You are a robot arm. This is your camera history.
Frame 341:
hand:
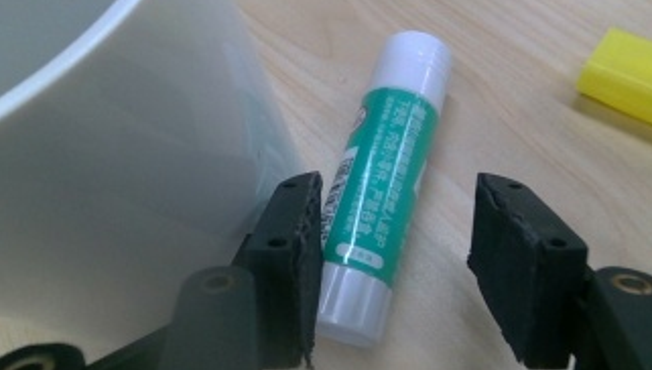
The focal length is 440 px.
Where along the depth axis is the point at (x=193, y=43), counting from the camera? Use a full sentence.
The point at (x=193, y=43) appears at a camera distance of 6.8 centimetres.
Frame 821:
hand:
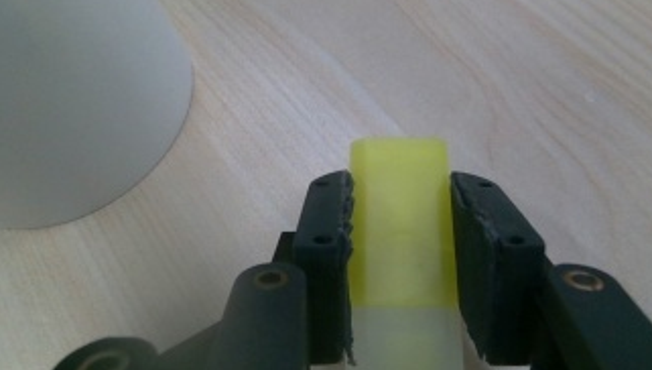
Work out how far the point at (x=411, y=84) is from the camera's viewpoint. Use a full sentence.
From where the picture was taken, the point at (x=411, y=84) is about 13.2 centimetres away.
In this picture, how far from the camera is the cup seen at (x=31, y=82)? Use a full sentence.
The z-distance from the camera to the cup seen at (x=31, y=82) is 8.8 centimetres.
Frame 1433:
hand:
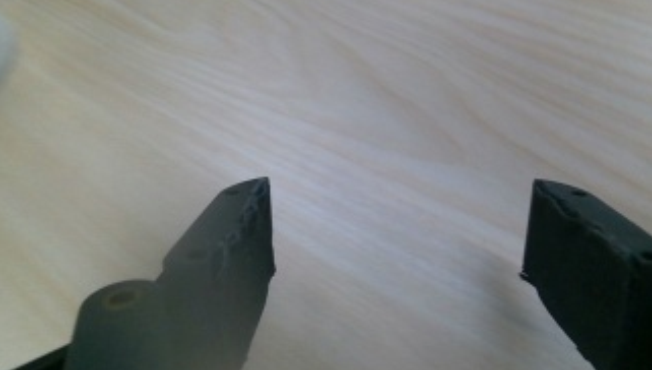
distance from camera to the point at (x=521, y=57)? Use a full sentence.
Seen from the camera, the point at (x=521, y=57) lies at a depth of 15.2 centimetres.
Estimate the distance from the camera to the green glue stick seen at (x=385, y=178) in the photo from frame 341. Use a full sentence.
The green glue stick seen at (x=385, y=178) in the photo from frame 341 sits 12.0 centimetres from the camera.
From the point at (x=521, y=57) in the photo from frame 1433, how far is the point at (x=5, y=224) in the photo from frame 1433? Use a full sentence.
The real-world distance between the point at (x=521, y=57) in the photo from frame 1433 and the point at (x=5, y=224) in the photo from frame 1433 is approximately 19.0 centimetres.
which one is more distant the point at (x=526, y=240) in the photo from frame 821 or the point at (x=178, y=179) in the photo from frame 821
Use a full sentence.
Of the two, the point at (x=526, y=240) in the photo from frame 821 and the point at (x=178, y=179) in the photo from frame 821, the farther is the point at (x=178, y=179) in the photo from frame 821.
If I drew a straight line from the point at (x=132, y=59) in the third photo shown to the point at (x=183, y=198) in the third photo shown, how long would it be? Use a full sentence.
The real-world distance between the point at (x=132, y=59) in the third photo shown and the point at (x=183, y=198) in the third photo shown is approximately 6.9 centimetres.
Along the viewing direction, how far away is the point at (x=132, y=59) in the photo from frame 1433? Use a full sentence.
The point at (x=132, y=59) in the photo from frame 1433 has a depth from the camera of 18.3 centimetres.
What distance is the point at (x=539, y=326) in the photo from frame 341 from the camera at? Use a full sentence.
The camera is separated from the point at (x=539, y=326) in the photo from frame 341 by 7.1 centimetres.
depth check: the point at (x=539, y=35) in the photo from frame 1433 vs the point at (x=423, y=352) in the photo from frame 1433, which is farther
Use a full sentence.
When the point at (x=539, y=35) in the photo from frame 1433 and the point at (x=423, y=352) in the photo from frame 1433 are compared by camera distance, the farther is the point at (x=539, y=35) in the photo from frame 1433.
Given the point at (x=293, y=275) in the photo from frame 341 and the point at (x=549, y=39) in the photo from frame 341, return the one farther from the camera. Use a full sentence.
Between the point at (x=293, y=275) in the photo from frame 341 and the point at (x=549, y=39) in the photo from frame 341, the more distant from the lens is the point at (x=549, y=39) in the photo from frame 341.
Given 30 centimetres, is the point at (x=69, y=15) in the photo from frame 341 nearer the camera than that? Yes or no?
Yes.
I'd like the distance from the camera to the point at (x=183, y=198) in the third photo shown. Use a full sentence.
The point at (x=183, y=198) in the third photo shown sits 15.3 centimetres from the camera.
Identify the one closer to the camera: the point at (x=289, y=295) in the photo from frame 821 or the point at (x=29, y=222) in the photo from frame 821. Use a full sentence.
Of the point at (x=289, y=295) in the photo from frame 821 and the point at (x=29, y=222) in the photo from frame 821, the camera is closer to the point at (x=289, y=295) in the photo from frame 821.
